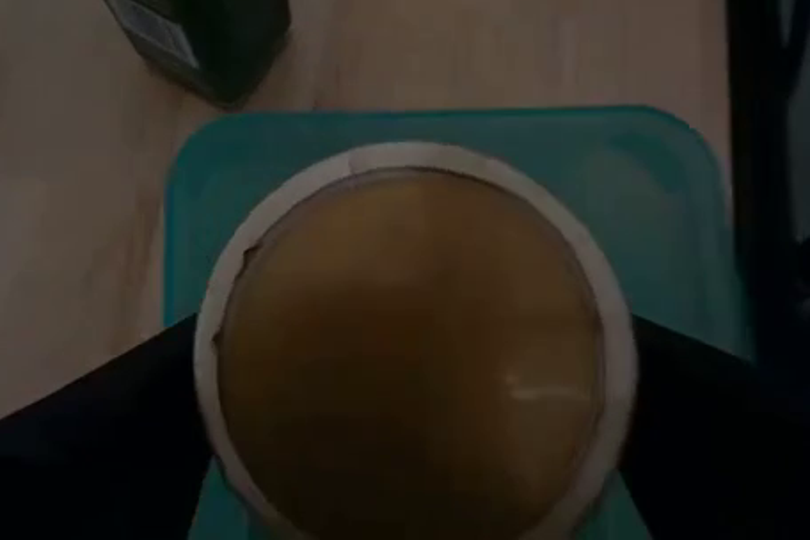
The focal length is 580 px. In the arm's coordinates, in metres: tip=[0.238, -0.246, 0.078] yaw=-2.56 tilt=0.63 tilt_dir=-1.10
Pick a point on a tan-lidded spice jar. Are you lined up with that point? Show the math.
Tan-lidded spice jar: pixel (414, 343)
Spot straight below the gripper: (405, 325)
Error right in the image ≈ -0.004 m
Error up in the image ≈ -0.006 m
Image right, in the arm's axes = (cos(yaw), sin(yaw)) = (cos(-2.56), sin(-2.56)) = (-0.836, -0.549)
Image up, in the arm's axes = (-sin(yaw), cos(yaw)) = (0.549, -0.836)
Move = error right × image right + error up × image up = -0.004 × (-0.836, -0.549) + (-0.006) × (0.549, -0.836) = (0.000, 0.007) m
Goal = tip + move = (0.238, -0.246) + (0.000, 0.007) = (0.238, -0.239) m
Distance to move = √(0.000² + 0.007²) = 0.007 m
Lined up (within 0.02 m)? 0.007 < 0.02, so yes
